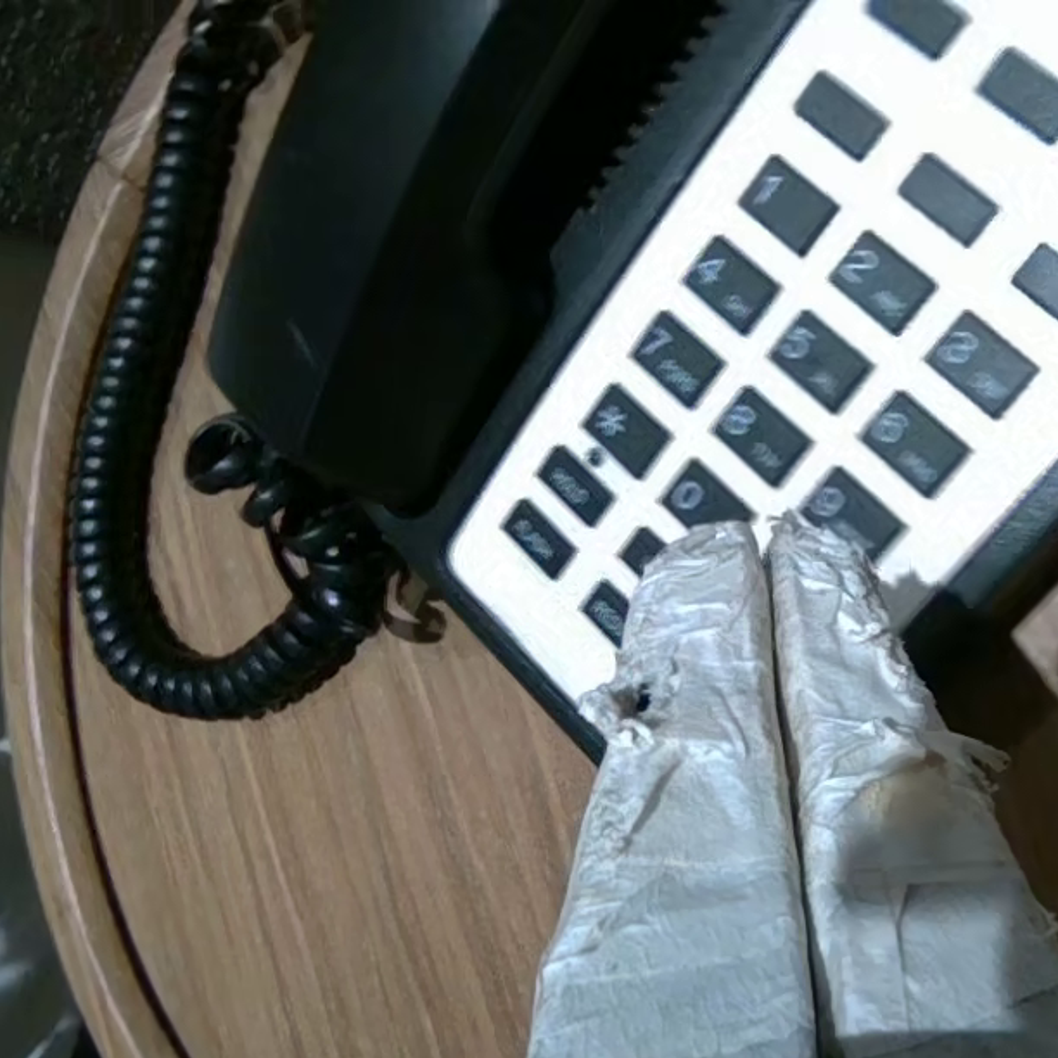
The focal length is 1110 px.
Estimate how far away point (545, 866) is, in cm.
24.3
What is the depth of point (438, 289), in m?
0.190
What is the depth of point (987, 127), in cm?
16.4
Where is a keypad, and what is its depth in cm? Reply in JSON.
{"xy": [756, 429], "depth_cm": 18.7}
